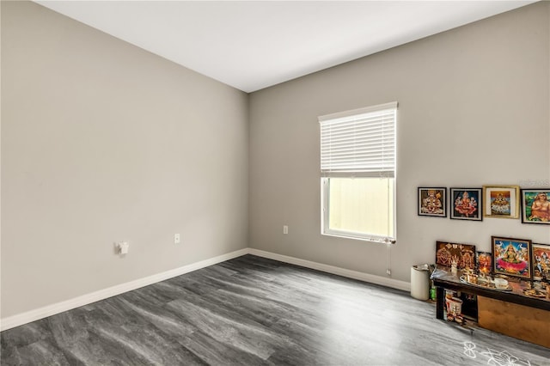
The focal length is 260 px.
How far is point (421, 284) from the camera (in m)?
2.633
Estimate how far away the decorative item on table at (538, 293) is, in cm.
197.9
